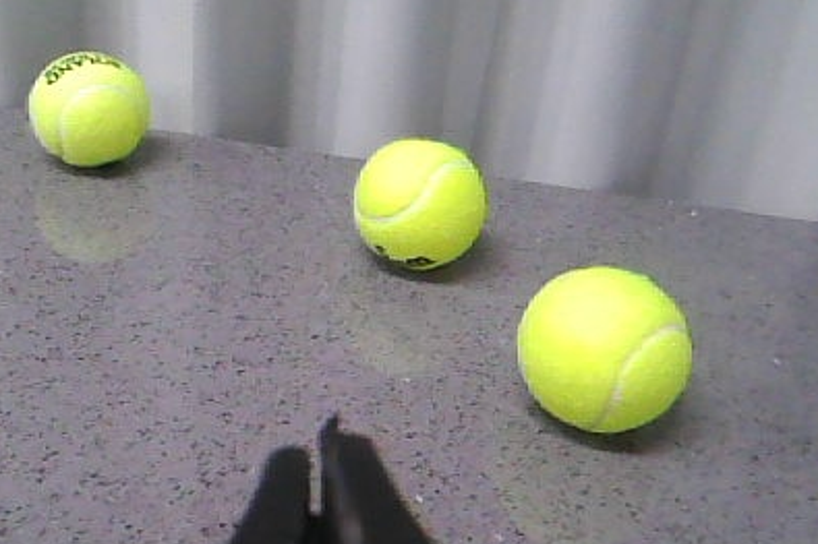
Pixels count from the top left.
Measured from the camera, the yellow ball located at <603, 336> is 0.390 m away.
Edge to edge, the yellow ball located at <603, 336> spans 0.065 m.
